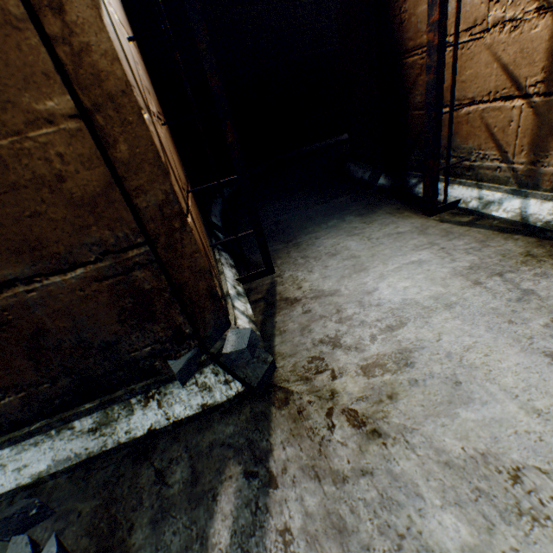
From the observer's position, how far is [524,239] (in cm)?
141

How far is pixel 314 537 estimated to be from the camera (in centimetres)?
64

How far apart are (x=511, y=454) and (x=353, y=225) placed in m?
1.61

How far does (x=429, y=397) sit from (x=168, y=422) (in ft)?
2.80

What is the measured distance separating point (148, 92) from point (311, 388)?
4.42 ft

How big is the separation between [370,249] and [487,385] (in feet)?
3.28

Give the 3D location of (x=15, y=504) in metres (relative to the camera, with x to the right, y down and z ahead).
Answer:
(-0.78, 0.68, 0.83)

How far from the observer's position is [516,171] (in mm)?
1514

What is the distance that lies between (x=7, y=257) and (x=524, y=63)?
2177 mm

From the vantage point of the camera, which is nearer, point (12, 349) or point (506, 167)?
point (12, 349)

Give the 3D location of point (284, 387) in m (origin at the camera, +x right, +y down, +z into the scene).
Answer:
(0.03, 0.40, 1.00)

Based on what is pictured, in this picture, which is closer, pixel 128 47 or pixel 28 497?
pixel 28 497

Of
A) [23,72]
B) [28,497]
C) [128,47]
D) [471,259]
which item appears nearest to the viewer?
[23,72]

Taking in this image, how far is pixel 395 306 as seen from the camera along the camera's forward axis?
4.01 ft

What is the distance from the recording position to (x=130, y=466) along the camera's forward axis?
0.89 metres

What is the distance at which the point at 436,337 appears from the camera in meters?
1.03

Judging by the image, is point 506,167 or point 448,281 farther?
point 506,167

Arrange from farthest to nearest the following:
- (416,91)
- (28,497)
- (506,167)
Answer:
(416,91) → (506,167) → (28,497)

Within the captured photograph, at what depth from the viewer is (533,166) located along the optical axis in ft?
4.68

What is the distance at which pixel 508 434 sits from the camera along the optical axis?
2.35ft

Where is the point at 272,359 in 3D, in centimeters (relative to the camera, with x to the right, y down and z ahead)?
(-1, 32, 106)

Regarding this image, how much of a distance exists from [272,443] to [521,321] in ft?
3.19

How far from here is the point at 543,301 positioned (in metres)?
1.05
